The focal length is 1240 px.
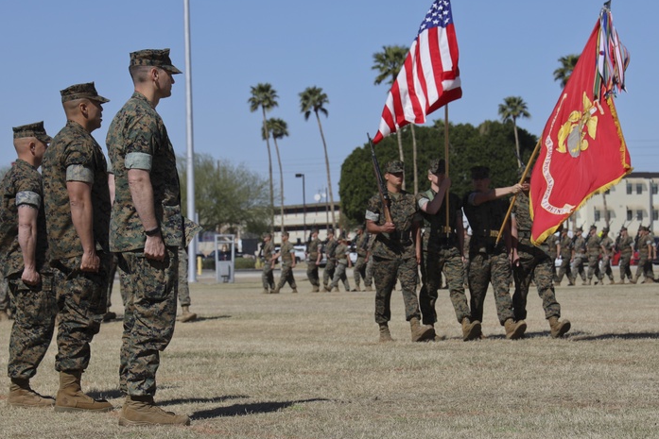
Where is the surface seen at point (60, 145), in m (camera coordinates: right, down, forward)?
(-1.85, -0.51, 8.65)

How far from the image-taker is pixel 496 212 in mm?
14042

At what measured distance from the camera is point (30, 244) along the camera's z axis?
29.6ft

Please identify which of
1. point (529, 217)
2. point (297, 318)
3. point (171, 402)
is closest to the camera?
point (171, 402)

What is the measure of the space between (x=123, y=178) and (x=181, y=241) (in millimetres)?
522

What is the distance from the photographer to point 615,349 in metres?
12.2

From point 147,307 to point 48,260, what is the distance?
154 cm

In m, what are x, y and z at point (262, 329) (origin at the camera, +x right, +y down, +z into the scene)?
(-0.96, 1.58, 17.72)

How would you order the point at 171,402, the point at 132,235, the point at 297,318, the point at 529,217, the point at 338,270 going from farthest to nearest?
the point at 338,270 > the point at 297,318 > the point at 529,217 > the point at 171,402 > the point at 132,235

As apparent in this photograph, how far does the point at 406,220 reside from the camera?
13.8 m

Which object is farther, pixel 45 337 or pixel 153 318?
pixel 45 337

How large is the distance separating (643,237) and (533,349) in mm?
28158

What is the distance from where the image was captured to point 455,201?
1392 cm

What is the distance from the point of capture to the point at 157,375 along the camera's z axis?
36.2 feet

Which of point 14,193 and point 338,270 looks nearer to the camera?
point 14,193

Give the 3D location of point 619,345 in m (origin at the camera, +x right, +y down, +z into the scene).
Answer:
(3.03, 1.31, 12.78)

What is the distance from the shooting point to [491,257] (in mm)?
13969

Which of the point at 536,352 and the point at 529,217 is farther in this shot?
the point at 529,217

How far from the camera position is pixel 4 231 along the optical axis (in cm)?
1002

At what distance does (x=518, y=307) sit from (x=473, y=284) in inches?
25.7

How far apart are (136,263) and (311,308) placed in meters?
17.3

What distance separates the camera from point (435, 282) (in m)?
14.1

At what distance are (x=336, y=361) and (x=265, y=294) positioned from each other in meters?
23.6
